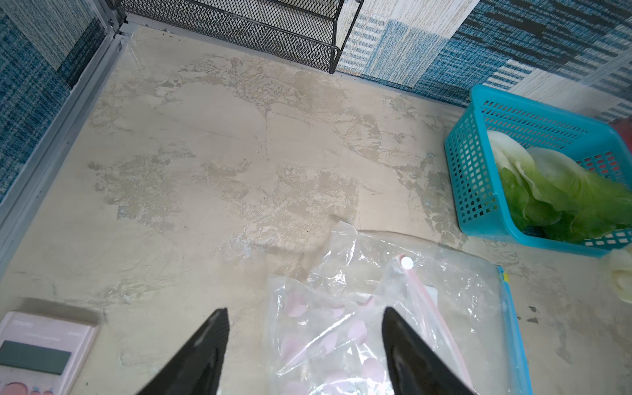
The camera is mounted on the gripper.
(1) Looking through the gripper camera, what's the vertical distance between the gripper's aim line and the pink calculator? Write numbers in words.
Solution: One hundred forty-one millimetres down.
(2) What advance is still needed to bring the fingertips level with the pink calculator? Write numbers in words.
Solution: Seventy-one millimetres.
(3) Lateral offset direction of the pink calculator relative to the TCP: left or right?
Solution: Left.
